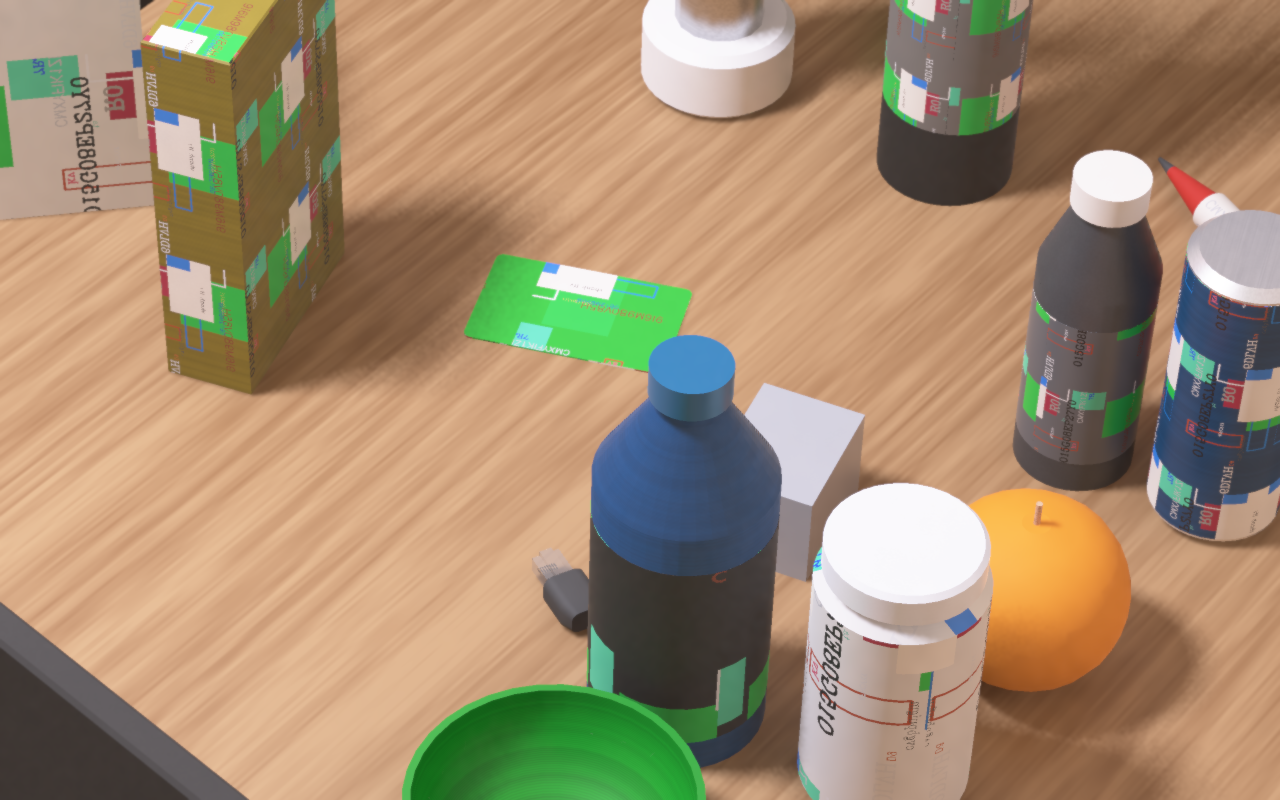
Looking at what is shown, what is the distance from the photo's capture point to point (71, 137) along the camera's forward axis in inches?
61.36

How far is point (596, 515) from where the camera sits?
130.8cm

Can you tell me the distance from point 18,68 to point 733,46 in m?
0.315

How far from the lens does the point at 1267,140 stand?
1.644 metres

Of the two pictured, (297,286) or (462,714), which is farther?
(297,286)

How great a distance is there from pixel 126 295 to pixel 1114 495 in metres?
0.420

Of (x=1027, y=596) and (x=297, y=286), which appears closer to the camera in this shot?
(x=1027, y=596)

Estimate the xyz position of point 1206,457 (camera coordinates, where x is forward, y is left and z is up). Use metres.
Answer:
(1.428, -0.219, -0.022)

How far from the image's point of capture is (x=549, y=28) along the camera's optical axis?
1690 mm

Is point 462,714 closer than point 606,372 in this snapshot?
Yes

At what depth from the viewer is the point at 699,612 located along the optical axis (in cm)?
131.1

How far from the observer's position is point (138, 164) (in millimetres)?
1575

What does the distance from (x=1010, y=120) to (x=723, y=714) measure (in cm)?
35.7

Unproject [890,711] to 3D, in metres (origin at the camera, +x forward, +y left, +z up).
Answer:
(1.297, -0.088, -0.109)

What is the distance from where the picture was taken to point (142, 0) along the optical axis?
6.648ft

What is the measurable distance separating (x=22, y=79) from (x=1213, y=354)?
0.506 meters

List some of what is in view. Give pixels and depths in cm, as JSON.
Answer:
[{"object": "bottle", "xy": [686, 553], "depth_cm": 128.9}, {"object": "card", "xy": [576, 312], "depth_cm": 154.9}]

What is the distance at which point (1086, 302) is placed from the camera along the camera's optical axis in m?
1.412
